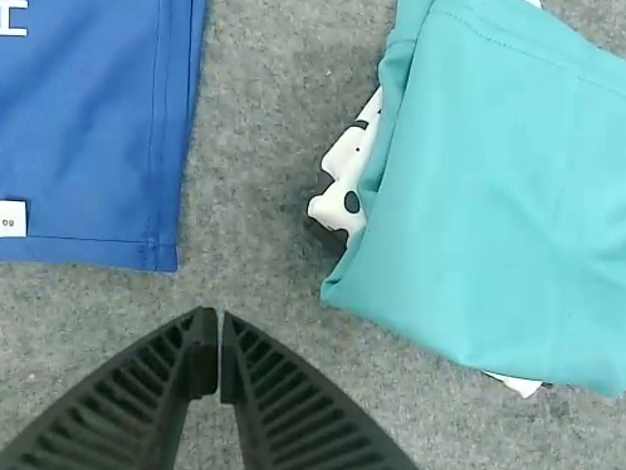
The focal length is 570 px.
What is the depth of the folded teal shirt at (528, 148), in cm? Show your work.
Actual size: about 16.2 cm
Edges: (472, 367), (561, 22)
Apparent size = sqrt((561 - 472)^2 + (367 - 22)^2) = 356 px
Depth = focal length * actual size / apparent size = 570 * 16.2 / 356 = 25.9 cm
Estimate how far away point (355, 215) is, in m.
0.247
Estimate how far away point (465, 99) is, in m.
0.248
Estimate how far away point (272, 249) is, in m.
0.280
